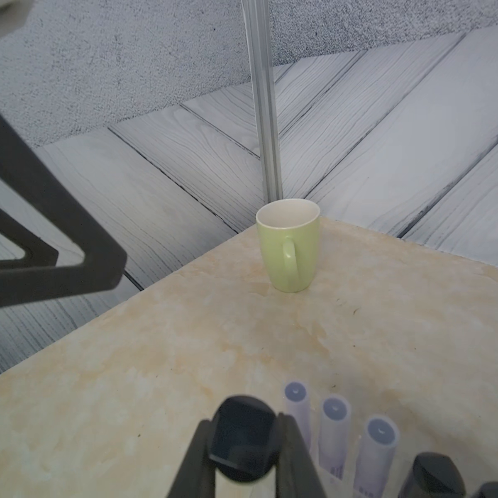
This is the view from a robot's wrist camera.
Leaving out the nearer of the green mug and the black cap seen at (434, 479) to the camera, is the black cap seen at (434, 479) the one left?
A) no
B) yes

A) no

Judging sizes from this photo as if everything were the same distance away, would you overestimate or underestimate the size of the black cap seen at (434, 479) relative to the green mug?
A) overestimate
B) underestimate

A) overestimate

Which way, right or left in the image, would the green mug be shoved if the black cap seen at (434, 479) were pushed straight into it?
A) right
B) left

B) left

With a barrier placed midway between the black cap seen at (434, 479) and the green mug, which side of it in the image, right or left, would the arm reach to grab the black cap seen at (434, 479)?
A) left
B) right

B) right

